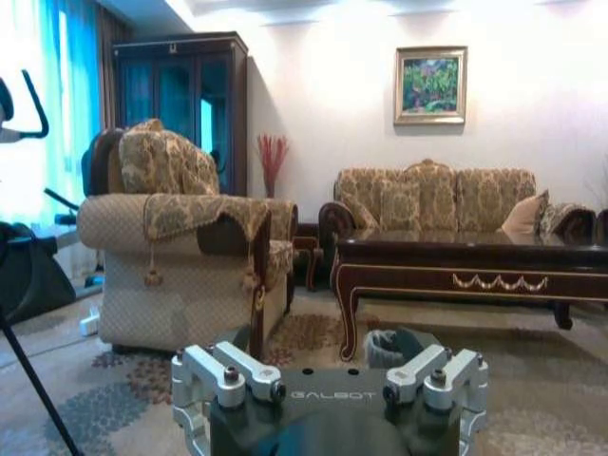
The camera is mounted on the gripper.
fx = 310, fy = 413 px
Where along the depth axis is the surface at x=537, y=303, counting from the camera? Measure in centimeters.
Answer: 260 cm.
What's the depth of the surface at x=411, y=104 in this frame? Measure in centimeters.
Answer: Approximately 351 cm.
From where this photo was taken, how far away is the surface at x=284, y=39? Measure in centimeters.
Answer: Close to 371 cm.
How far away does the surface at x=558, y=95 sit from the point where this was shot? Measure in centimeters.
Answer: The surface at x=558, y=95 sits about 328 cm away.
Range to the surface at x=28, y=34? Measure in centimeters.
Answer: Close to 294 cm.
